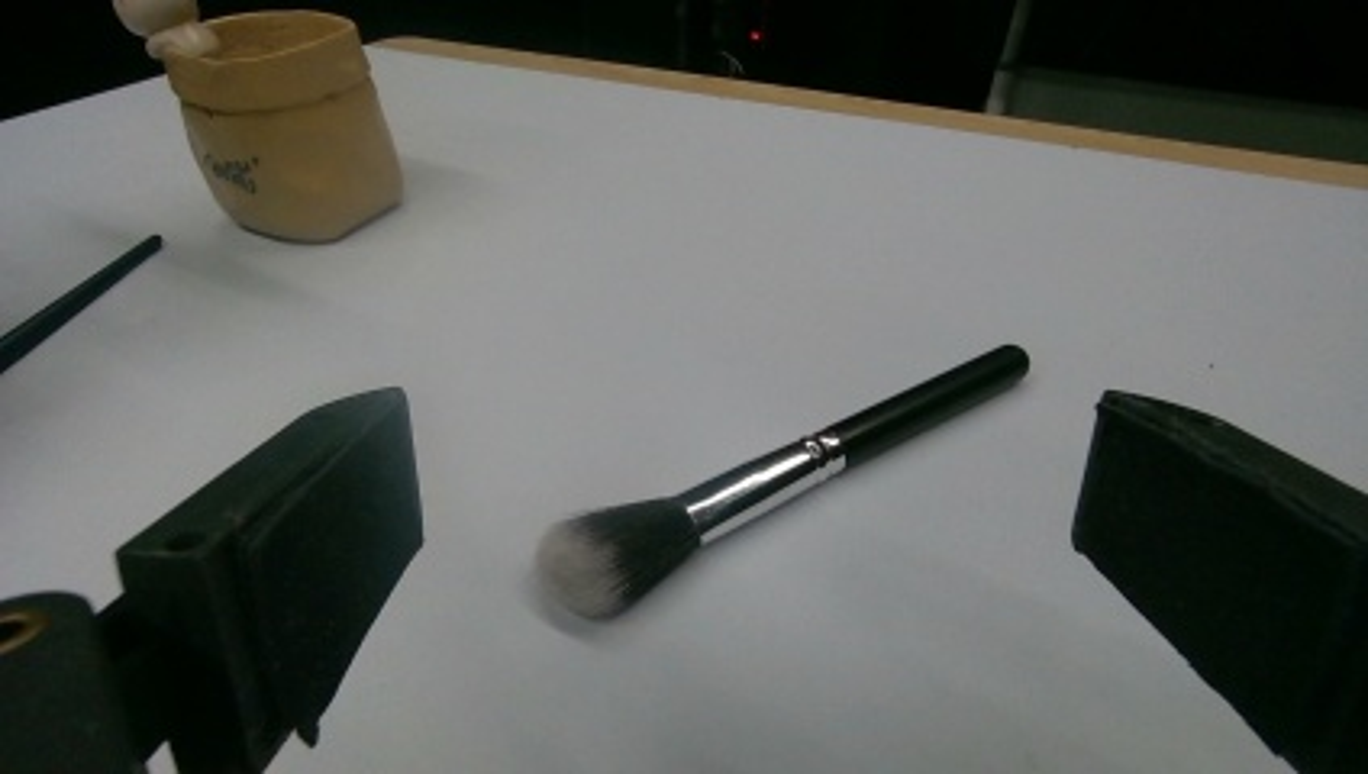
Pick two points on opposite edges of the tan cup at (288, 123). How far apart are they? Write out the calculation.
Real size ~ 7.6 cm
Edges: (196, 153), (374, 97)
Size in the image = sqrt((374 - 196)**2 + (153 - 97)**2) = 187 px
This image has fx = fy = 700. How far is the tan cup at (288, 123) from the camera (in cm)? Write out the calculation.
Distance from the camera = focal length * real size / size in the image = 700 * 7.6 / 187 = 28.4 cm
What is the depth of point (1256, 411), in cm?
20.0
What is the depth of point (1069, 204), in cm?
30.2
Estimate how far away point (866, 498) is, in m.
0.181
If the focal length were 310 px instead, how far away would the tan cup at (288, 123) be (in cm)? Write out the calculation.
Distance from the camera = focal length * real size / size in the image = 310 * 7.6 / 187 = 12.6 cm
